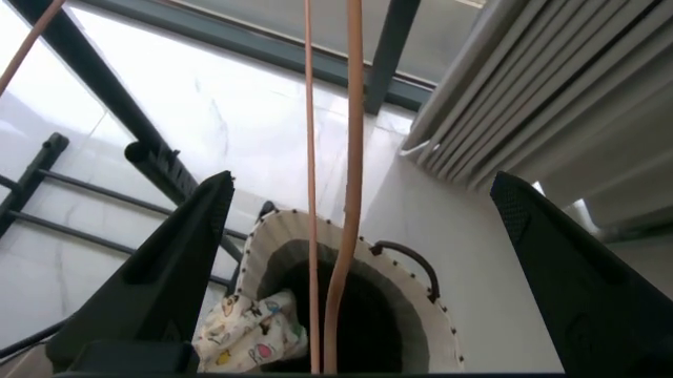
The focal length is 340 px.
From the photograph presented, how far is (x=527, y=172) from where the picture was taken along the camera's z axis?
109.3cm

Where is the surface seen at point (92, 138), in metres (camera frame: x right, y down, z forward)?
(-0.846, -0.175, 1.154)

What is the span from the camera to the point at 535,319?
3.758 ft

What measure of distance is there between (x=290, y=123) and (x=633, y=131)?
1034 millimetres

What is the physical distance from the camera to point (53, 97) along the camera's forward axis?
46.63 inches

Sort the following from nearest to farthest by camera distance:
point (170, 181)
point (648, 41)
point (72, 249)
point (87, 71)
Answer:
point (87, 71) → point (170, 181) → point (648, 41) → point (72, 249)

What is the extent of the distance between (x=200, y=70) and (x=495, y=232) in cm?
126.7

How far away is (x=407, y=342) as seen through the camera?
81.8 centimetres

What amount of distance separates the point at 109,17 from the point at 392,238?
1395 millimetres

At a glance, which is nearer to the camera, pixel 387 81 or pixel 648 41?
pixel 648 41

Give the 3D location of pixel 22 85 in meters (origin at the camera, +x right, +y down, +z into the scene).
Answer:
(-1.121, -0.368, 1.183)

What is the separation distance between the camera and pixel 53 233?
1.035 meters

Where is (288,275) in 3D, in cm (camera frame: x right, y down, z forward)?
(-12.2, 22.5, 87.5)

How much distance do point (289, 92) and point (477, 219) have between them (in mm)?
856

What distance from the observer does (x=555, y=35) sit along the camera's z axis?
0.706 meters

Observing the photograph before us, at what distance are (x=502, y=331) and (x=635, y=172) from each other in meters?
0.628

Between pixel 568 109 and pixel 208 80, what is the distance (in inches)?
46.38

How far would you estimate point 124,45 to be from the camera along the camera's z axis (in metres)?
1.288

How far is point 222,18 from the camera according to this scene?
1276 mm

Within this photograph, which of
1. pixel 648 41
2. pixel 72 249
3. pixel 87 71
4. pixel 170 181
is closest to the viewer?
pixel 87 71

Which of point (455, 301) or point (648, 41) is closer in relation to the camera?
point (648, 41)

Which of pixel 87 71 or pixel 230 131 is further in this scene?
pixel 230 131

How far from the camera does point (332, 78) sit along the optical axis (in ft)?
4.242
